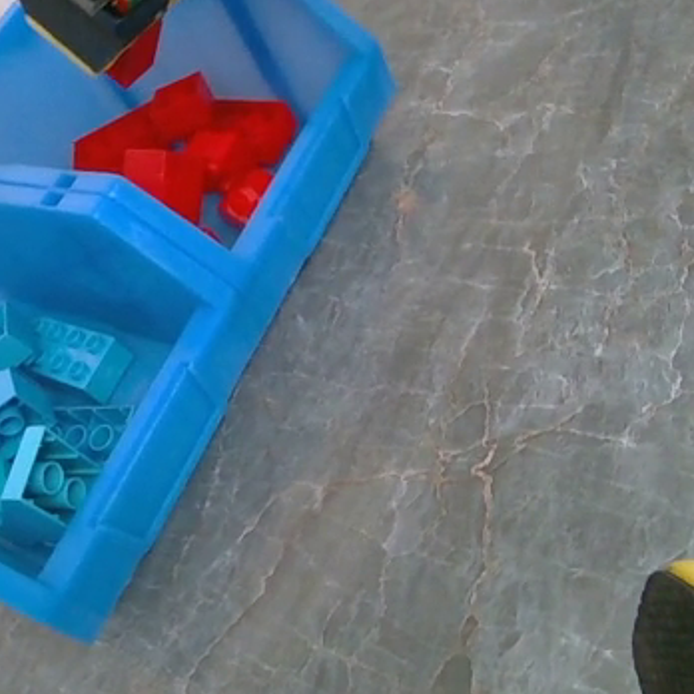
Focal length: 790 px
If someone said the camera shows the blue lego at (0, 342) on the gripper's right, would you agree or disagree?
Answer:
disagree
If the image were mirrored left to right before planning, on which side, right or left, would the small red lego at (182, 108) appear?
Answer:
right
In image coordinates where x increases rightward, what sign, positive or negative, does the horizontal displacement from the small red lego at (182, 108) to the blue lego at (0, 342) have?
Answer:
negative
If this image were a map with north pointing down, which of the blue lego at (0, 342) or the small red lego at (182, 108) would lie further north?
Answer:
the blue lego
